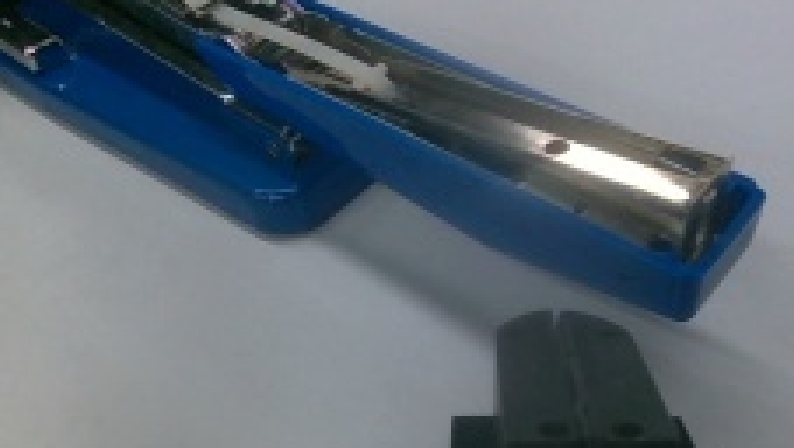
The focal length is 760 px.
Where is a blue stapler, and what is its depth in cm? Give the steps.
Location: (271, 99)
Edges: (313, 225), (387, 32)
Size in the image = √((387 − 313)² + (225 − 32)²) = 207 px
Physical size ≈ 4.2 cm
Depth = focal length × physical size ÷ size in the image = 760 × 4.2 ÷ 207 = 15.4 cm
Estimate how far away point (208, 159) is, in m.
0.165
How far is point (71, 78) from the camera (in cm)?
18.4
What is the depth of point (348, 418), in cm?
13.7
